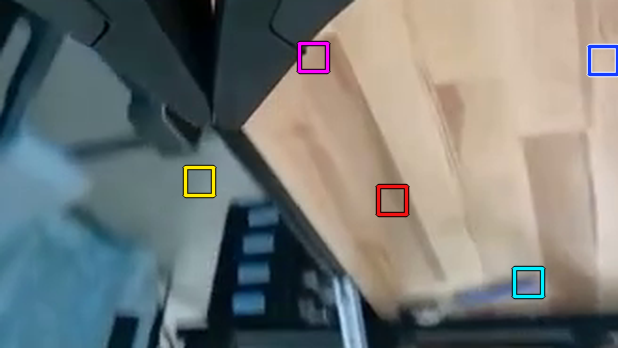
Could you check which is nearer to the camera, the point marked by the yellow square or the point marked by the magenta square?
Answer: The point marked by the magenta square.
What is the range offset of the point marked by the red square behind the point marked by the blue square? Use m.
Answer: 0.142 meters.
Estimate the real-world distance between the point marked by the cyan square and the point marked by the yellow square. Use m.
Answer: 1.654 meters.
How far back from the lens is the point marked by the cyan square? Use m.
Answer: 0.597 meters.
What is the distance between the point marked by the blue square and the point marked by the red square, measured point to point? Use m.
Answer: 0.193 meters.
